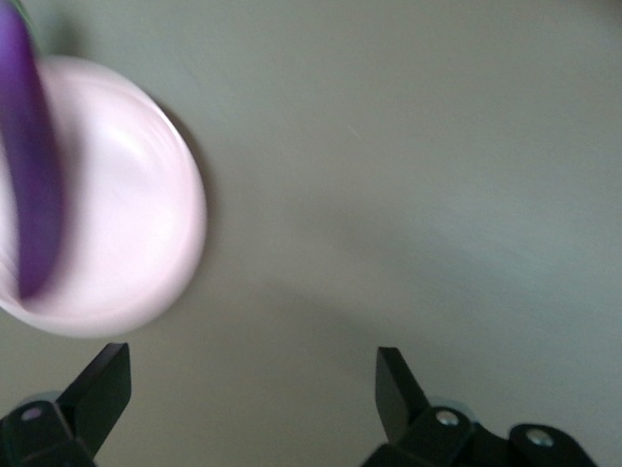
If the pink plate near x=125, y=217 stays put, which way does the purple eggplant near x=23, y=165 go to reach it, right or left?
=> right
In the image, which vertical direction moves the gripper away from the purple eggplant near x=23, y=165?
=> down
